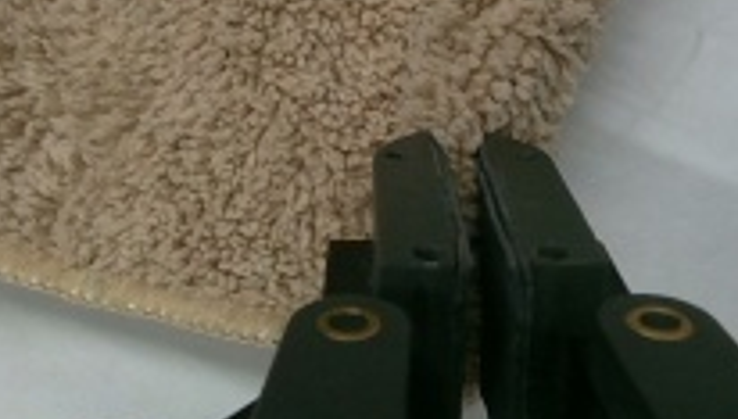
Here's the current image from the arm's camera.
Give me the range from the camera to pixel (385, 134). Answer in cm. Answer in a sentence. The distance between the lens and pixel (385, 134) is 11 cm.
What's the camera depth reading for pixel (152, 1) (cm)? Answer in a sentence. The depth of pixel (152, 1) is 13 cm.
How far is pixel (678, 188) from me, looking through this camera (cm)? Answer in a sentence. From the viewpoint of this photo, pixel (678, 188) is 12 cm away.
